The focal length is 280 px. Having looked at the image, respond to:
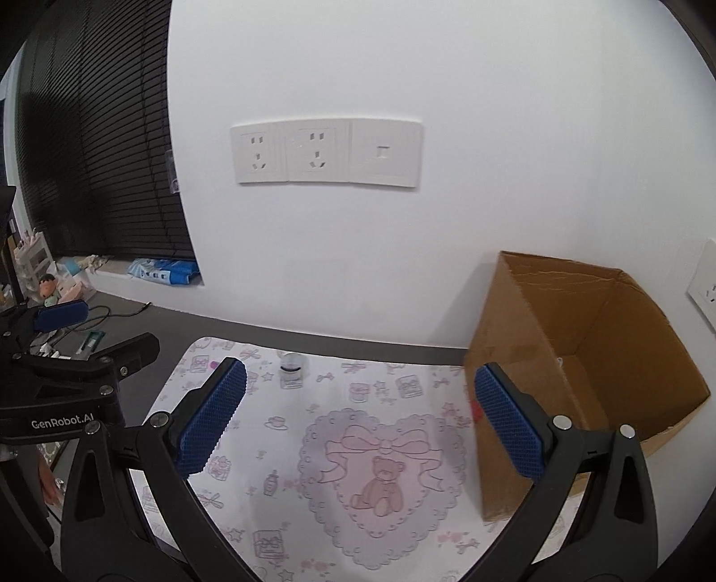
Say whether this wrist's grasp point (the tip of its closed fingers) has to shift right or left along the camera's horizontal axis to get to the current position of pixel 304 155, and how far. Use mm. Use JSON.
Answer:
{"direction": "left", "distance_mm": 73}

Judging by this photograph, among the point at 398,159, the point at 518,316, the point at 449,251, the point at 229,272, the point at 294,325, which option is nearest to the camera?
the point at 518,316

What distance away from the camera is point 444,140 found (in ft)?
0.979

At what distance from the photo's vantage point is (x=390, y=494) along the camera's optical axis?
277mm

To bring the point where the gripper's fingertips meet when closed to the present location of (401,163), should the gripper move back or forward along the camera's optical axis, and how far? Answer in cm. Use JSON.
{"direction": "forward", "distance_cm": 19.2}

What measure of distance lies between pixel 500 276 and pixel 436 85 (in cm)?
25.4

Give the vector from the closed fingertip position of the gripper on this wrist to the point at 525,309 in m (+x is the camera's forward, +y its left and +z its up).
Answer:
(0.121, -0.172, 0.010)

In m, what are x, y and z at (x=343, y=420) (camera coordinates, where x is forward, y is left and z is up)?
(0.374, 0.024, -0.203)

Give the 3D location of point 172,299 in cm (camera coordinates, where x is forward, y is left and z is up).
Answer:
(53.9, 44.0, -3.9)

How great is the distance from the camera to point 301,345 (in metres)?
0.497

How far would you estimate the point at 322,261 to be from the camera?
426 mm

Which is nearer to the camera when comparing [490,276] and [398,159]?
[398,159]

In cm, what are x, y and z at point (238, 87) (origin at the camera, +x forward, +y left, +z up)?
(27.9, 16.5, 26.6)

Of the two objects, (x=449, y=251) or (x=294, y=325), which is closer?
(x=449, y=251)

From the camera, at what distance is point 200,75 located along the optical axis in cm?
26.5

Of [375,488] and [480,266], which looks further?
[480,266]

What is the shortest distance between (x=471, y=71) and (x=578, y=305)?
0.407 m

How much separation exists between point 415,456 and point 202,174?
0.525 m

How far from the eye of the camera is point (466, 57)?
0.749 feet

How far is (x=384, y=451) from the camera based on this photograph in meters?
0.333

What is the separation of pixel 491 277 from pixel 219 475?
502 millimetres

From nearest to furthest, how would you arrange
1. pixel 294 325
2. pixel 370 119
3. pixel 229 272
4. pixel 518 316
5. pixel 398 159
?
pixel 518 316, pixel 370 119, pixel 398 159, pixel 229 272, pixel 294 325

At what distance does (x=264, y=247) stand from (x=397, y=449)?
0.367 meters

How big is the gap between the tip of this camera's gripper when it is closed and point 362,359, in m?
0.357

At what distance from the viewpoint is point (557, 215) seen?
32.1 cm

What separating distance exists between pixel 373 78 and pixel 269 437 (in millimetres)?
497

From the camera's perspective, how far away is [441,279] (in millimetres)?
414
